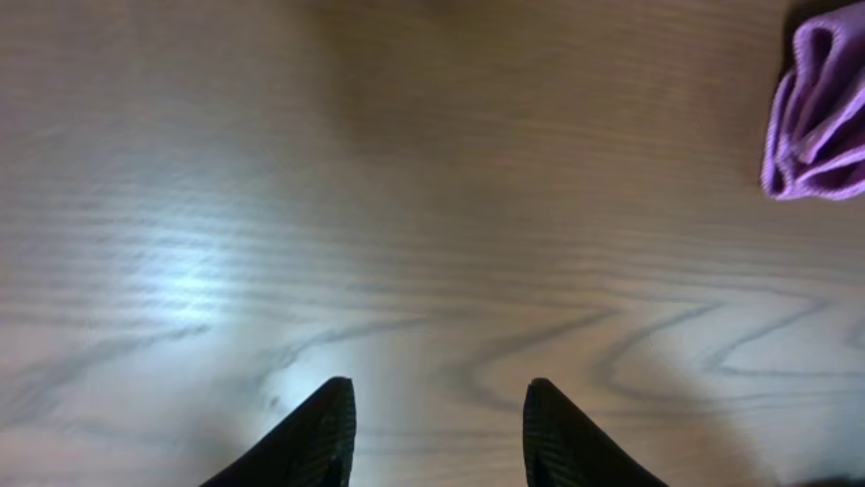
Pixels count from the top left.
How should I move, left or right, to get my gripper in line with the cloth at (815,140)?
right

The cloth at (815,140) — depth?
~22.9 centimetres

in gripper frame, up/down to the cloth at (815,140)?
up: 2.1 centimetres

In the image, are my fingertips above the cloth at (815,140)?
no

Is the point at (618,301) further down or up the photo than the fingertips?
up

